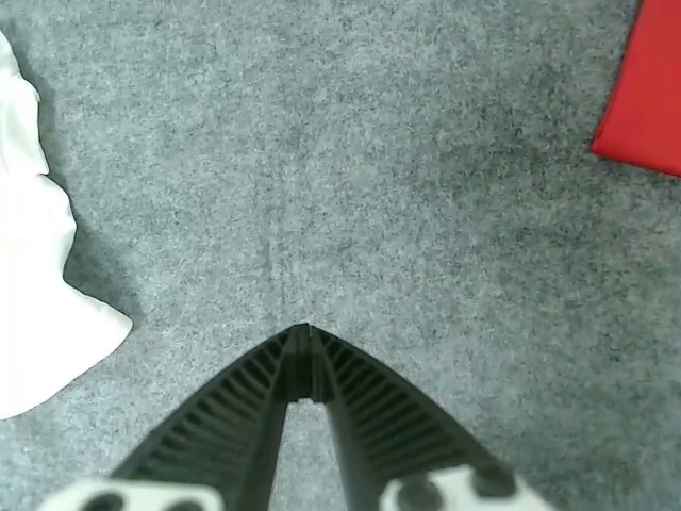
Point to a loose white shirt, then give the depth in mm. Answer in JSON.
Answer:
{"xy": [32, 267], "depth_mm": 251}

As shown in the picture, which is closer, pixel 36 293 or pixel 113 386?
pixel 36 293

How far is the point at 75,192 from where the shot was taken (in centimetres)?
27.1

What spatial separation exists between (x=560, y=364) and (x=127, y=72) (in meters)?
0.280

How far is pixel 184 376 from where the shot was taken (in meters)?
0.271

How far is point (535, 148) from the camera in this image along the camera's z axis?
0.802 ft

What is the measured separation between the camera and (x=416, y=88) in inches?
9.83

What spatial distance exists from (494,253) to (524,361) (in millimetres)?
58

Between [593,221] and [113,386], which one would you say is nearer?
[593,221]

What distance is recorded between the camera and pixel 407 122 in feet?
0.823

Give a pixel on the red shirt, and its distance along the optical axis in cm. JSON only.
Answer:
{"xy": [644, 96], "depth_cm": 23.1}

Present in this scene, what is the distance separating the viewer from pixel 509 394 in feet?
0.829

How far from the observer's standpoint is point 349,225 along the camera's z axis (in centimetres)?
25.7

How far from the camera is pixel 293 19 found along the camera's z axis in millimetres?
254

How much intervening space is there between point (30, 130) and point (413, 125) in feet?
0.675

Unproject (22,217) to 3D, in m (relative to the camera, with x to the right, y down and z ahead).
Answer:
(-0.173, -0.021, 0.264)

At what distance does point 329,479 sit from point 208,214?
15.9 cm

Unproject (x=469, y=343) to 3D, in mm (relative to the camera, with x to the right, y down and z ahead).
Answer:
(69, 46, 254)
